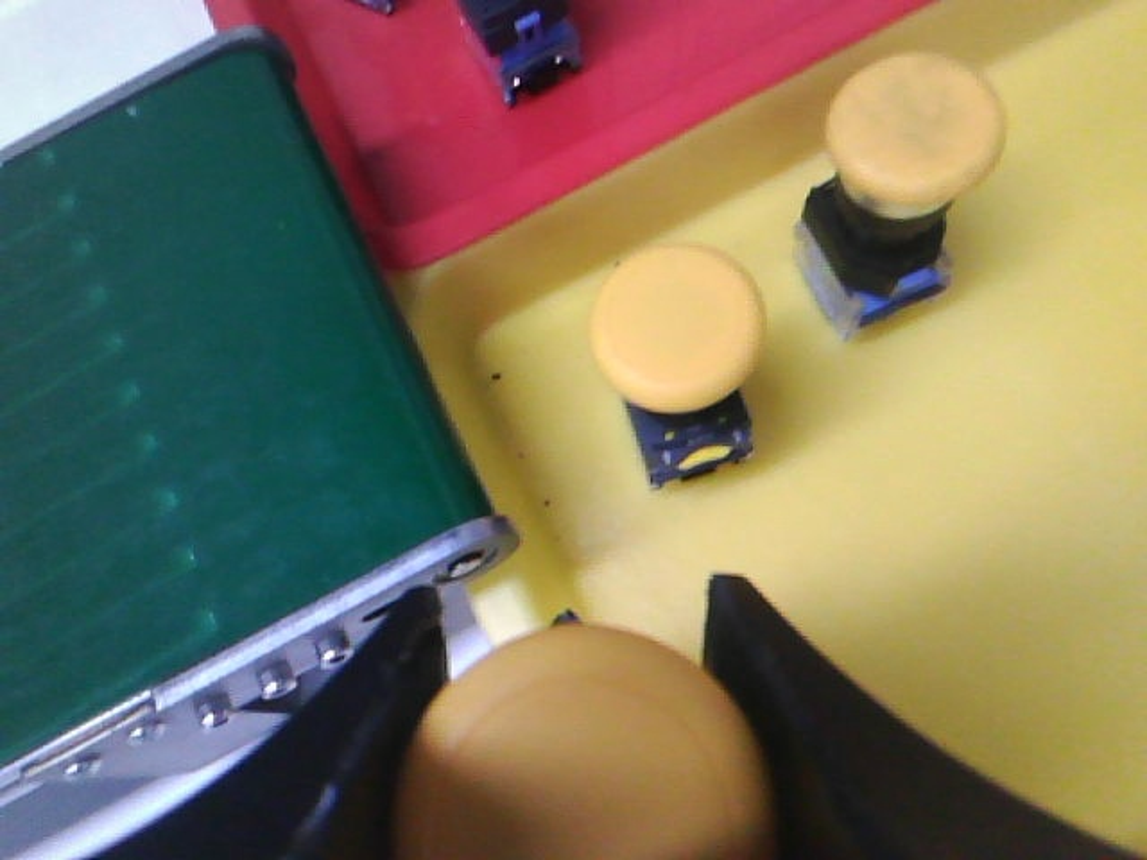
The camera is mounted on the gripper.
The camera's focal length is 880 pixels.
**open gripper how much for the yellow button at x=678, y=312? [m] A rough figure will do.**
0.04 m or so.

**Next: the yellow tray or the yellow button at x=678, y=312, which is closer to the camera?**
The closer one is the yellow button.

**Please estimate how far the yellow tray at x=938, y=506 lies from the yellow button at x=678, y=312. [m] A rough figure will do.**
That's roughly 0.11 m.

